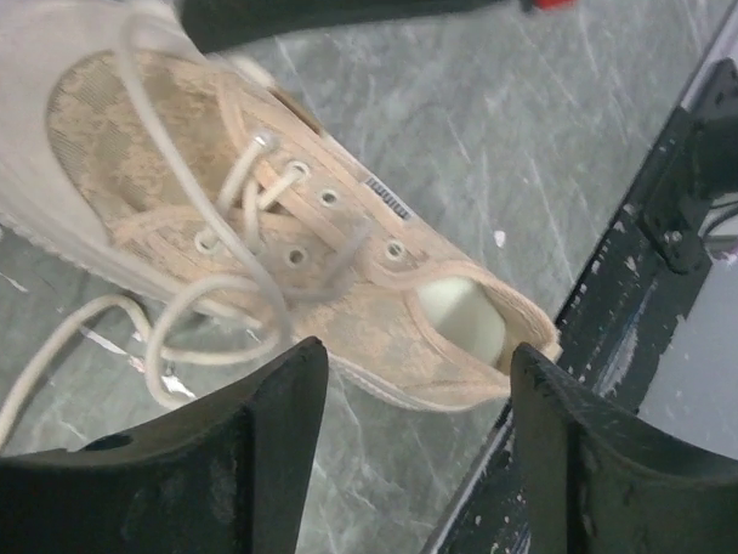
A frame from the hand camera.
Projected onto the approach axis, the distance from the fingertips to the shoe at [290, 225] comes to 6 cm.
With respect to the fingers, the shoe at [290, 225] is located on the left.
